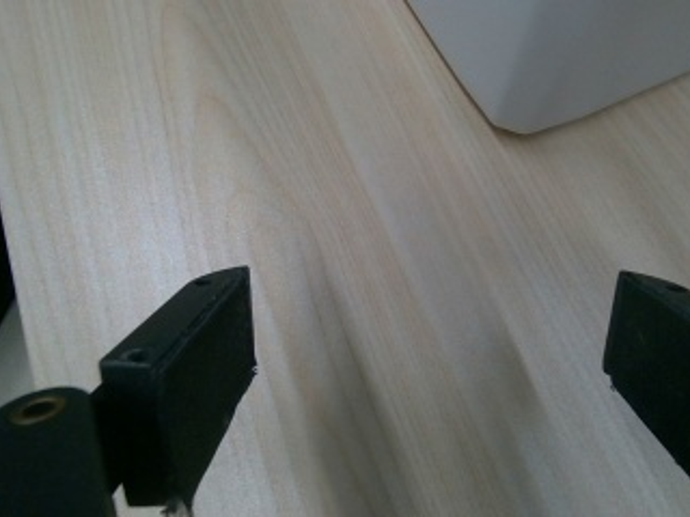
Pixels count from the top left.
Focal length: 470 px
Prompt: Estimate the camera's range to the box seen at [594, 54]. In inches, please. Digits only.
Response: 4.4

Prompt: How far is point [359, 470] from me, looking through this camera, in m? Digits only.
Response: 0.120

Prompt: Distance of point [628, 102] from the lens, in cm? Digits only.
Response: 14.8

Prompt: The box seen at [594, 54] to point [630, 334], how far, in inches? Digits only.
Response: 2.8

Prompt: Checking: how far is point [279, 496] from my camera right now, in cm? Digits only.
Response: 11.9

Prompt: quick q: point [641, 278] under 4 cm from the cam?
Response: no

